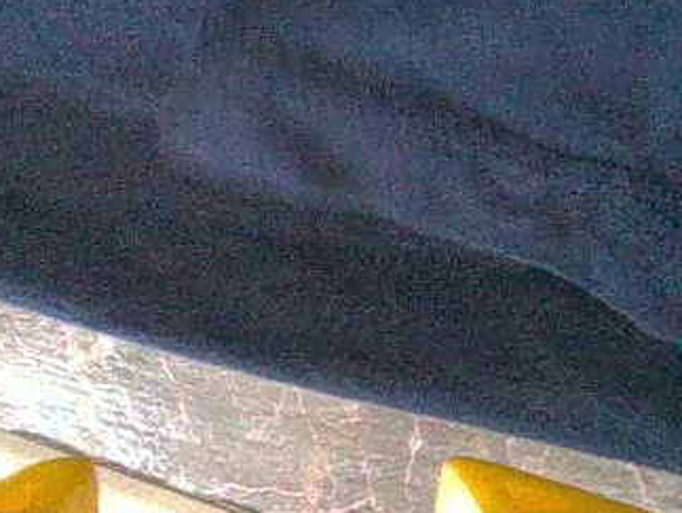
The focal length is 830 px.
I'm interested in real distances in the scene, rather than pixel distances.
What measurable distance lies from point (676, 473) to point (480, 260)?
62 millimetres

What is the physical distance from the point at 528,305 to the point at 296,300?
4.6cm

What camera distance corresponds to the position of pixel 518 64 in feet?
0.434

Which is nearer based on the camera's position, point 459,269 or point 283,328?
point 459,269

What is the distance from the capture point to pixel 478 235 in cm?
15.2

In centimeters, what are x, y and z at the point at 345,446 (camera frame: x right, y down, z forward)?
(0.1, 4.4, 19.6)

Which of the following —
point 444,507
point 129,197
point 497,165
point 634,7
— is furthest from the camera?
point 129,197

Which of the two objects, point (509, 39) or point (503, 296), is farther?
point (503, 296)

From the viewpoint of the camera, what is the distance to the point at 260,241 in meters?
0.167

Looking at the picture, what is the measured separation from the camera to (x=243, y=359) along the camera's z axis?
17.6 centimetres

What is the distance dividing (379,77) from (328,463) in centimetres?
10.1

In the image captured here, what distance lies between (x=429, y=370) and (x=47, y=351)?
10.1 cm

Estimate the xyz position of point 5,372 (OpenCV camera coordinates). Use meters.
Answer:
(-0.091, 0.032, 0.220)

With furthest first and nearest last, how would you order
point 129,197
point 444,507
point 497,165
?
point 129,197 → point 497,165 → point 444,507

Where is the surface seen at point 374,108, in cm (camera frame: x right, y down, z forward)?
(0.6, -2.6, 14.4)

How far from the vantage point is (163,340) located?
178mm

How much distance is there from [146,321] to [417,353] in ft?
0.194

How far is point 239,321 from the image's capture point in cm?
18.0

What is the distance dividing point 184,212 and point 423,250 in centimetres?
5.0

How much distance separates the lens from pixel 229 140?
15.6 centimetres

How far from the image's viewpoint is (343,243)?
0.527 feet

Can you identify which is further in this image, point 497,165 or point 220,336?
point 220,336

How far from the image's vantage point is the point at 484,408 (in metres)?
0.170
